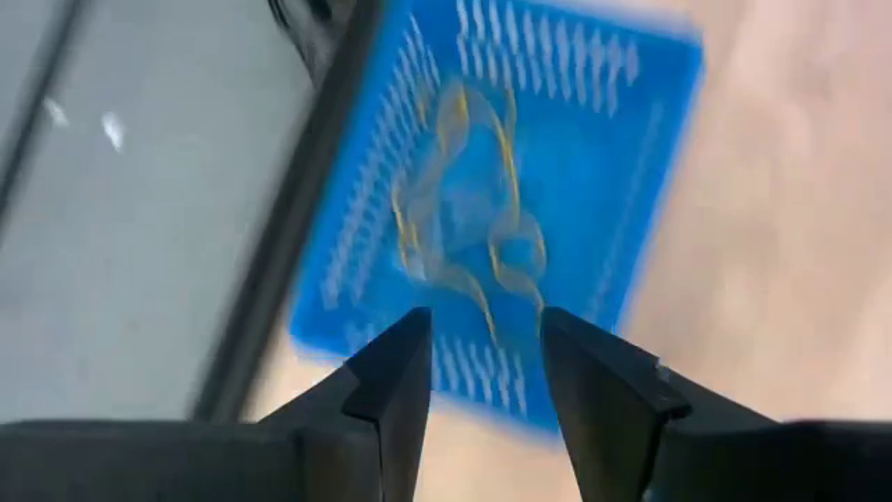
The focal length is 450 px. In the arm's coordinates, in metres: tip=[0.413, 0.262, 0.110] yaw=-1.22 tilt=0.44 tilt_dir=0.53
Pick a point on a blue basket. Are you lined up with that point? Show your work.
Blue basket: at (602, 75)
Spot straight below the gripper: (491, 315)
Error right in the image ~ 0.048 m
Error up in the image ~ 0.101 m
Image right, in the arm's axes = (cos(yaw), sin(yaw)) = (cos(-1.22), sin(-1.22)) = (0.344, -0.939)
Image up, in the arm's axes = (-sin(yaw), cos(yaw)) = (0.939, 0.344)
Move = error right * image right + error up * image up = 0.048 * (0.344, -0.939) + 0.101 * (0.939, 0.344) = (0.111, -0.010) m
Target = tip + move = (0.413, 0.262) + (0.111, -0.010) = (0.524, 0.252) m
Distance to move = sqrt(0.111**2 + (-0.010)**2) = 0.111 m
Lined up (within 0.02 m)? 0.111 >= 0.02, so no
